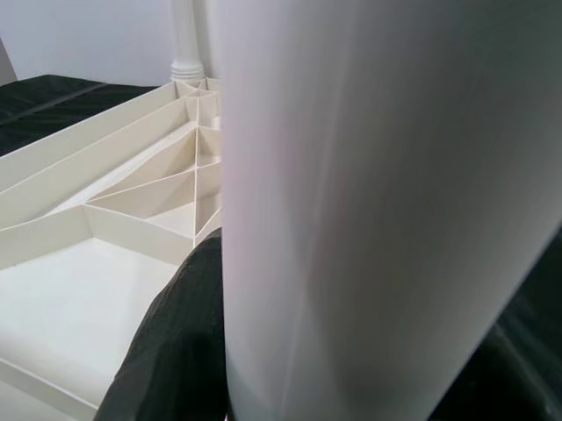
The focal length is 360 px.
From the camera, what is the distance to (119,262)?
234mm

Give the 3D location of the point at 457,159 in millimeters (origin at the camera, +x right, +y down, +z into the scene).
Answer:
(23, -6, 45)

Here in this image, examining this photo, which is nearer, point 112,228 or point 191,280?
point 191,280

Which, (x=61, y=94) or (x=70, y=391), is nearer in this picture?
(x=70, y=391)

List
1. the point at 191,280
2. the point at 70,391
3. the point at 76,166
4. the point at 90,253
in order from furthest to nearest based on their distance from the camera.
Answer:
the point at 76,166 → the point at 90,253 → the point at 70,391 → the point at 191,280

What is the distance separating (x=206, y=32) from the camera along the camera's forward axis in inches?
18.62

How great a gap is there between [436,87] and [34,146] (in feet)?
1.229

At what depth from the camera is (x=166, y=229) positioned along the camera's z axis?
0.233 m

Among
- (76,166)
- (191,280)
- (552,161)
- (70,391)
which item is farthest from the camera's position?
(76,166)

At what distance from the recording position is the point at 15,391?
0.163m

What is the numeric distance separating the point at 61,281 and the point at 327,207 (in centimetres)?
22.1

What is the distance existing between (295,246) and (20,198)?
297mm

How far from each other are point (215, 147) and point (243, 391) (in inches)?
12.98

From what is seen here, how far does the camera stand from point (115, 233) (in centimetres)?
24.6

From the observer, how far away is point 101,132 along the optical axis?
0.381 meters

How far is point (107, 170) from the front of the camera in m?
0.337

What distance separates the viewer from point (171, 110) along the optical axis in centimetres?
43.1

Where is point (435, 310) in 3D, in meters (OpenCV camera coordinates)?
(0.025, 0.017, 0.056)

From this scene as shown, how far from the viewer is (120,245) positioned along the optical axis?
246 mm

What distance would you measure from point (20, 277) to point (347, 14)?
9.92 inches

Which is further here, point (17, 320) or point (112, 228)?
point (112, 228)

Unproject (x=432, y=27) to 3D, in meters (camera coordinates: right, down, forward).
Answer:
(0.017, -0.019, 0.039)

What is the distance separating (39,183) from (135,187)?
0.084 meters
